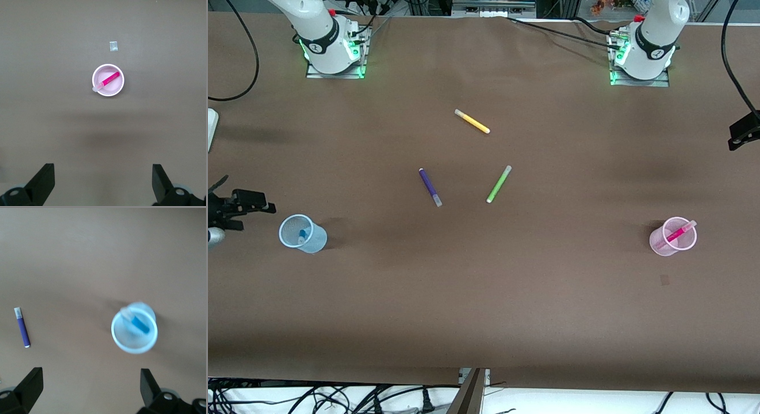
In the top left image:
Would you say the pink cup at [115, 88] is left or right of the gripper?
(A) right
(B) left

A

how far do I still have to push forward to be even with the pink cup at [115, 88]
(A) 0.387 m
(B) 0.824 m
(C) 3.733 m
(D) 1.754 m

A

